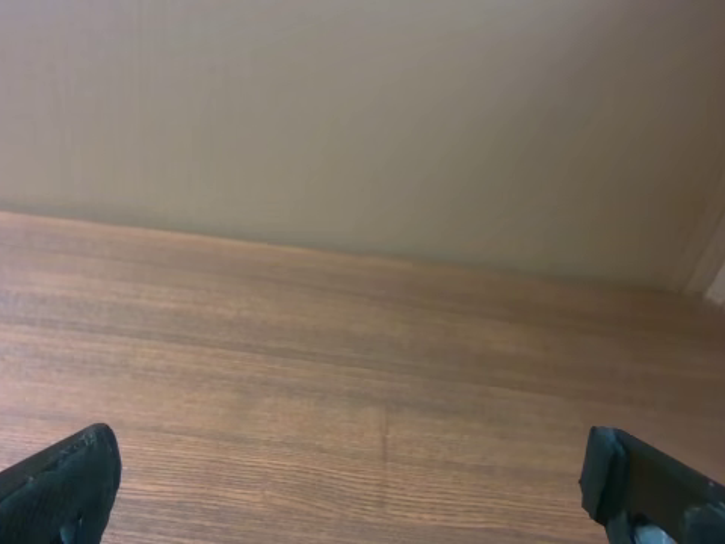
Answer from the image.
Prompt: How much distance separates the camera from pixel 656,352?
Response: 51.5 cm

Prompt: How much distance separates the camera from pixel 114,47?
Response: 53.3 cm

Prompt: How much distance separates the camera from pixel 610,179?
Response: 61.6 cm

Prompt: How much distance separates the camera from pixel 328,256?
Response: 61.7 cm

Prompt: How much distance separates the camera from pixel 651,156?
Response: 60.4 cm

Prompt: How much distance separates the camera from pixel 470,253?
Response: 65.8 cm

